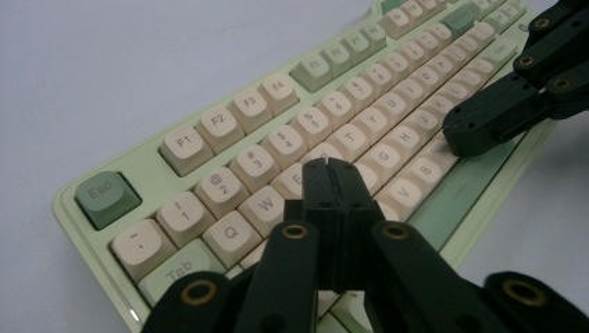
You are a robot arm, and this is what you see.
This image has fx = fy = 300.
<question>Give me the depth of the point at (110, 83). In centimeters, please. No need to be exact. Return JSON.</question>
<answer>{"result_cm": 20}</answer>
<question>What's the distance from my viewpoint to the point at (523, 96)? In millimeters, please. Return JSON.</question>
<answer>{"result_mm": 132}</answer>
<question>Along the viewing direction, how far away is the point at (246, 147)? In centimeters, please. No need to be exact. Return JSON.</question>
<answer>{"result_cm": 15}</answer>
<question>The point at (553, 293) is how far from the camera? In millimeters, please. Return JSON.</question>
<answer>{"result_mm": 56}</answer>
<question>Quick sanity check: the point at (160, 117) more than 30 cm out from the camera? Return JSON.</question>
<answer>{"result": false}</answer>
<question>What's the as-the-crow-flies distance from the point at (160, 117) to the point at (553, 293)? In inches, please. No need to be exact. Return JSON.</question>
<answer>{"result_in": 8}</answer>
